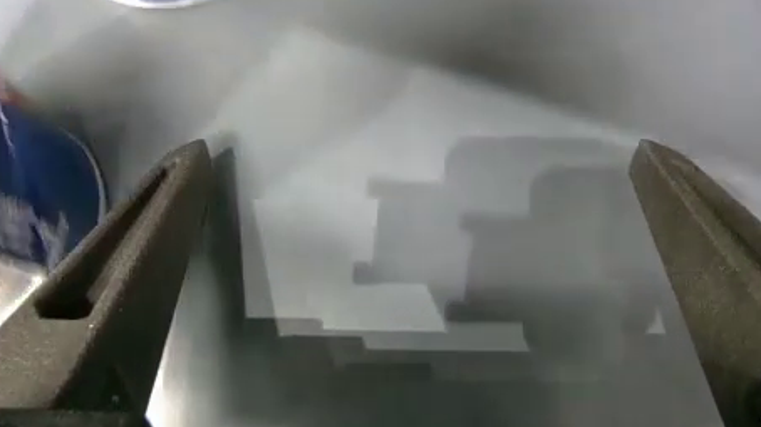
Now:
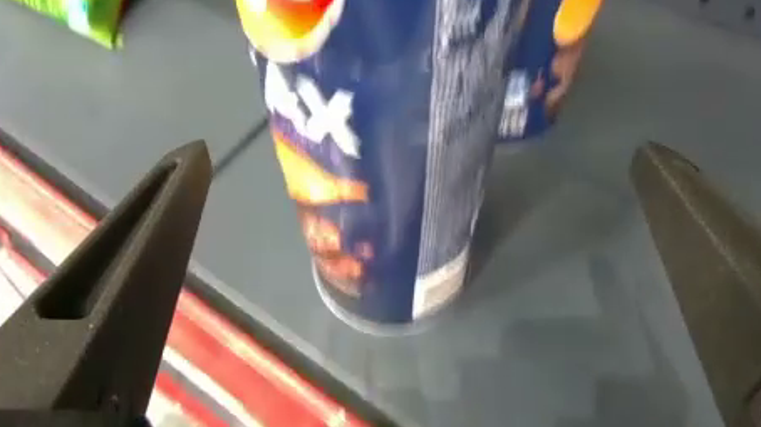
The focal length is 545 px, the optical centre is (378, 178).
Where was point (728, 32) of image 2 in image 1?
out of view
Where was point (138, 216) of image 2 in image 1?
on the gripper
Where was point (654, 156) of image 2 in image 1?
on the gripper
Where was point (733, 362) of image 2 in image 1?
on the gripper
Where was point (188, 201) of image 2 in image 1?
on the gripper
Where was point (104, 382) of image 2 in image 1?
on the gripper
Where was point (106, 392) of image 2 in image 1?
on the gripper
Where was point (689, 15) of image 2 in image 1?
out of view
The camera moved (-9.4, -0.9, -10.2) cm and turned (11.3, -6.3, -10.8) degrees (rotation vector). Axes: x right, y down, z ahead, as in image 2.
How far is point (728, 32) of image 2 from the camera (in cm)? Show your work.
Same point in image 1: out of view, so can't triangulate
Depth by eye ≈ 31.1 cm
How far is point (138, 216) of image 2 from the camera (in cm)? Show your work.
Same point in image 1: it moves with the camera, so can't triangulate
Depth by eye ≈ 9.9 cm
